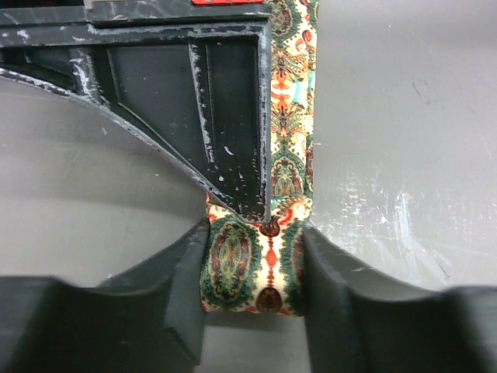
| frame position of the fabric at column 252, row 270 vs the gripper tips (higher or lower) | lower |
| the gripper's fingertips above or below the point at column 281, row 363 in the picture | above |
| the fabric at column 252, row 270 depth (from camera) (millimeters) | 118 |
